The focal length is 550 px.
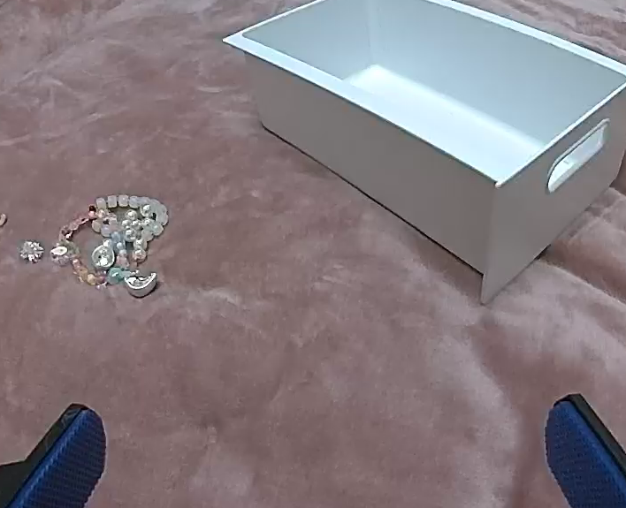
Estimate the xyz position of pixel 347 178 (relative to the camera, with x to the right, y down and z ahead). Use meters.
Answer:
(0.028, -0.060, 0.427)

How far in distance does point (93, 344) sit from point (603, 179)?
0.395 meters

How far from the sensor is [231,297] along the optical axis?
1.213ft

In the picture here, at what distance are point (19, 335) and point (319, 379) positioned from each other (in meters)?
0.232

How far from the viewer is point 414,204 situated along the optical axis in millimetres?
366

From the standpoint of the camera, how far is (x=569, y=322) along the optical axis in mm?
306

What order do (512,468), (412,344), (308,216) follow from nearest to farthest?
(512,468), (412,344), (308,216)

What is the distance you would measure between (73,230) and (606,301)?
41.7cm

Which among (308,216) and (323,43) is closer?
(308,216)

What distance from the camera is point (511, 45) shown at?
400 millimetres

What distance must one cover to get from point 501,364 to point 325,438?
0.361 ft

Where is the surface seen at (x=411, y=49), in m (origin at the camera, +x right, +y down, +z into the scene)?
(0.096, -0.200, 0.501)

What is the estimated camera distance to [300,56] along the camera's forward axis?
49.3 cm

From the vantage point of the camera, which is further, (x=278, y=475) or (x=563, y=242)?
(x=563, y=242)

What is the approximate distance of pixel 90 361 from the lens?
1.140ft

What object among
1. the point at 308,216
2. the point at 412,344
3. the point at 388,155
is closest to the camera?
the point at 412,344

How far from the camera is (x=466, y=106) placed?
0.481 meters

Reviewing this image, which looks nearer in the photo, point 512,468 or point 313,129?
point 512,468

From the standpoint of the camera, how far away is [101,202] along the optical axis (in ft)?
1.475

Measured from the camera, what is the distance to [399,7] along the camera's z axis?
1.573 feet

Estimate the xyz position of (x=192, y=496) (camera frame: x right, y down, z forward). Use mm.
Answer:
(-69, 138, 283)

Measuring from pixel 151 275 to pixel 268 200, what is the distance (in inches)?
4.26

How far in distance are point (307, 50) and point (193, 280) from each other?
251 millimetres
